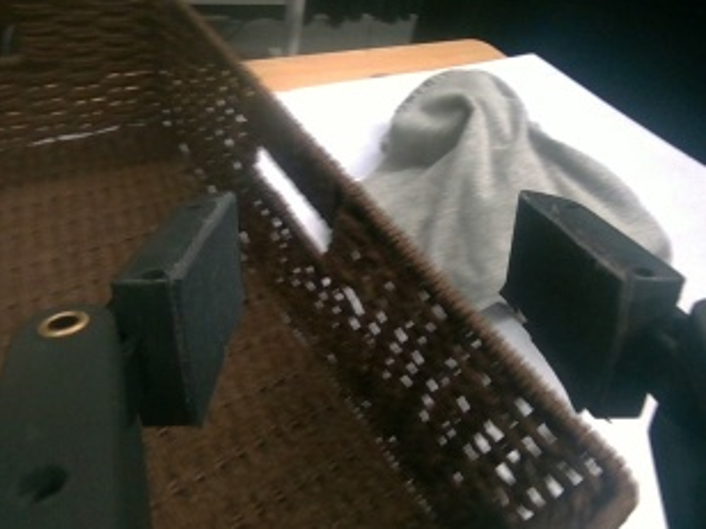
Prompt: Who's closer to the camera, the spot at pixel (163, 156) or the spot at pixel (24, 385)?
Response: The spot at pixel (24, 385), it seems.

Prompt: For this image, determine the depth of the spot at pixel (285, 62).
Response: The spot at pixel (285, 62) sits about 0.566 m away.

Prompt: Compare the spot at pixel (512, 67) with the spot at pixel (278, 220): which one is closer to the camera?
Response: The spot at pixel (278, 220) is closer to the camera.

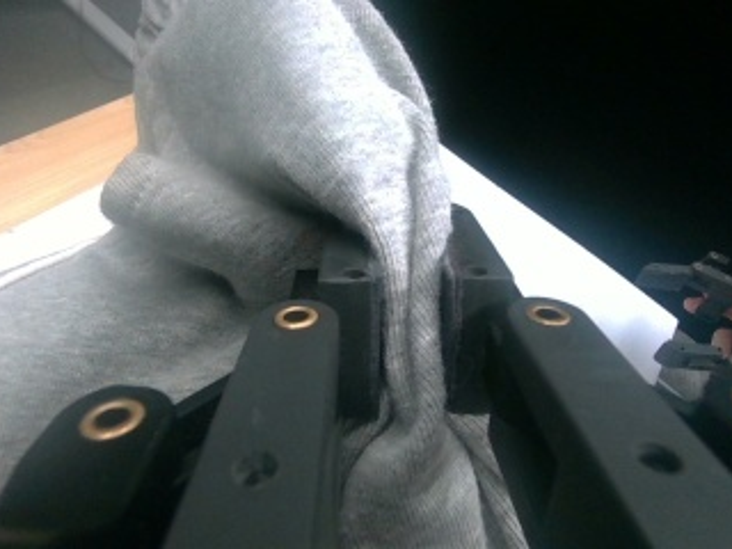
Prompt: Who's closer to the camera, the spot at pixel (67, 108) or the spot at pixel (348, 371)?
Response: The spot at pixel (348, 371), it seems.

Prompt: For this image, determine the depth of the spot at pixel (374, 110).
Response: The spot at pixel (374, 110) sits about 0.104 m away.

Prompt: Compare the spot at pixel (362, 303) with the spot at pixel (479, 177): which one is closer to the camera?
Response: The spot at pixel (362, 303) is closer to the camera.

